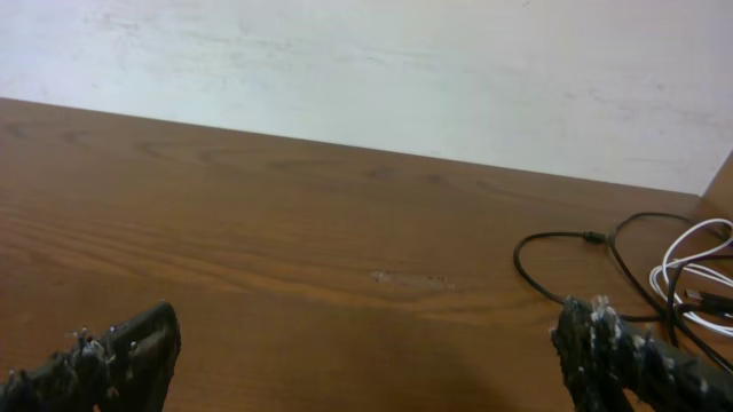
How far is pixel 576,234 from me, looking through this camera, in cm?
46.1
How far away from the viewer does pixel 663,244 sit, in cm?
47.0
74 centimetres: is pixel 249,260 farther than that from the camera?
No.
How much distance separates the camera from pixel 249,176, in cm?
49.3
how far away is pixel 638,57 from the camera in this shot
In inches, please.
20.7
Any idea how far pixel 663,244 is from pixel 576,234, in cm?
11.9
